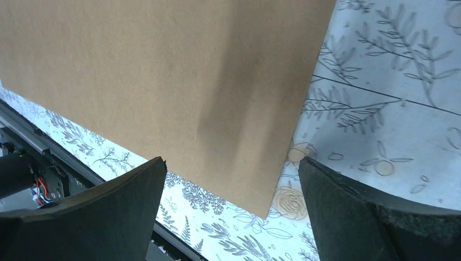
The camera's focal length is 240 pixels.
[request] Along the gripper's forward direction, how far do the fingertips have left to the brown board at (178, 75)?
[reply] Around 6.8cm forward.
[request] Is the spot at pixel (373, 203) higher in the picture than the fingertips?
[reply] No.
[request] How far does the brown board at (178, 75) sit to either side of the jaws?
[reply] It comes to 4.1cm left.
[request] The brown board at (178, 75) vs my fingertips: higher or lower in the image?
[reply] In the image, the brown board at (178, 75) appears higher than the fingertips.
